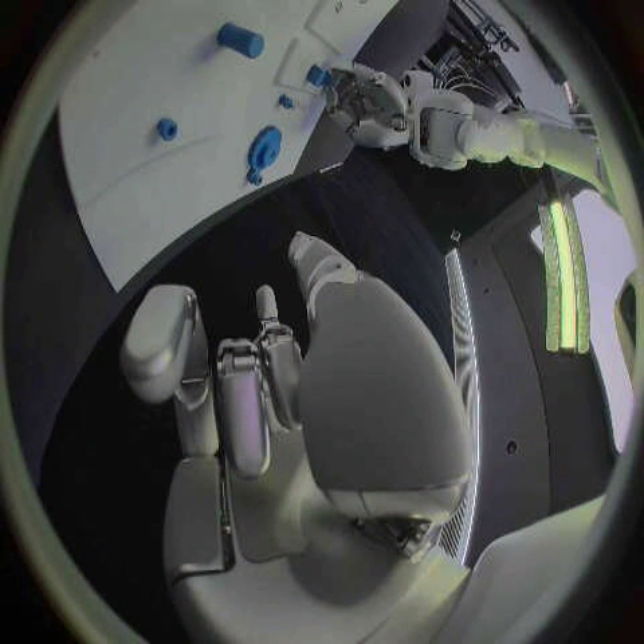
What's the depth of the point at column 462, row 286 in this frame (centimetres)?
About 176.4 centimetres
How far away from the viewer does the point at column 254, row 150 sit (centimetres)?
About 20.1 centimetres
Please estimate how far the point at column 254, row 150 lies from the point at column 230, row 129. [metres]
About 0.057 metres
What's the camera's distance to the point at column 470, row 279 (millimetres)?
About 1663 millimetres
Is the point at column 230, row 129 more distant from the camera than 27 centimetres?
No
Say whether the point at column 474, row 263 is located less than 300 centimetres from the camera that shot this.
Yes
